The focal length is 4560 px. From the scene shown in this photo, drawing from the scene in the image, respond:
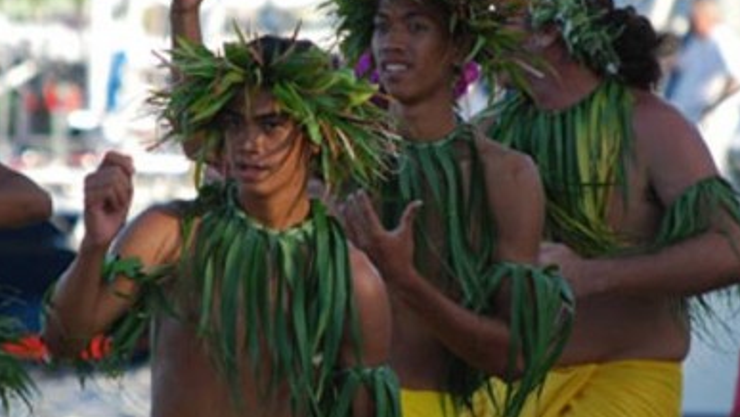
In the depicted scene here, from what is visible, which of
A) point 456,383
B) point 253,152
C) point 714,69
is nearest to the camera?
point 253,152

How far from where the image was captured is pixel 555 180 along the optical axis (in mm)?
10940

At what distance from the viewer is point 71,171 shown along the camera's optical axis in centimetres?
3313

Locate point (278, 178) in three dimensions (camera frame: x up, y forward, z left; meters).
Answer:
(0.06, 8.48, 0.17)

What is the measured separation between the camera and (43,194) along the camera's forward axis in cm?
1046

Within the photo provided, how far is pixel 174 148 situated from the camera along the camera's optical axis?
974 centimetres

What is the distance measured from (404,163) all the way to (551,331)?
491 mm

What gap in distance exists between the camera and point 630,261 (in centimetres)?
1039

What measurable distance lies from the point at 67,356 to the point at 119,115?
17.2m

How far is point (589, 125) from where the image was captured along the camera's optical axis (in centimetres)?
1089

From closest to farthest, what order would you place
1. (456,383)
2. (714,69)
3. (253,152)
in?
(253,152) → (456,383) → (714,69)

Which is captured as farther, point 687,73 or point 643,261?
point 687,73

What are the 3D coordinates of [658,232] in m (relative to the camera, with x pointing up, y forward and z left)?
(-0.06, 10.76, -0.68)

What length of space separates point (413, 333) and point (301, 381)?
5.09ft

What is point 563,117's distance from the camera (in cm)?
1098

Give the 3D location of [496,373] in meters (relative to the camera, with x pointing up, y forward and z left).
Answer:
(-0.35, 9.62, -0.27)

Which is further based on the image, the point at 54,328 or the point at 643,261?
the point at 643,261

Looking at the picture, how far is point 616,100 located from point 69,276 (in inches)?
115

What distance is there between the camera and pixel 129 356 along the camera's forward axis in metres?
8.74

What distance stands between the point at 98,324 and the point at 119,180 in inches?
20.0

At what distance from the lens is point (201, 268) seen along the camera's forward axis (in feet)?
27.6

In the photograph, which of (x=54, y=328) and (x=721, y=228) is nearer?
(x=54, y=328)

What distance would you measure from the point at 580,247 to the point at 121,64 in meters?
20.2
